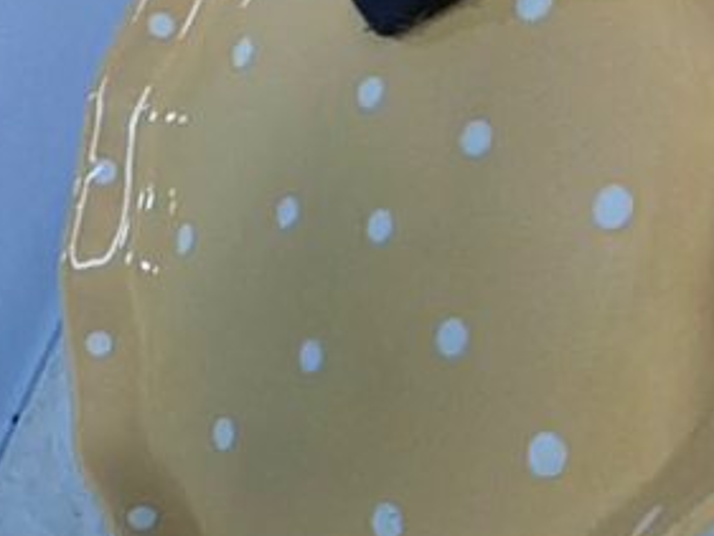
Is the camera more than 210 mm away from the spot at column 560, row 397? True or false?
False.
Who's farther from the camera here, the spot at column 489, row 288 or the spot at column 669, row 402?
That would be the spot at column 489, row 288.
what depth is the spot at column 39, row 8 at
459 mm, roughly.
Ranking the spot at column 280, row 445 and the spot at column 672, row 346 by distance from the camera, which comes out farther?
The spot at column 280, row 445.
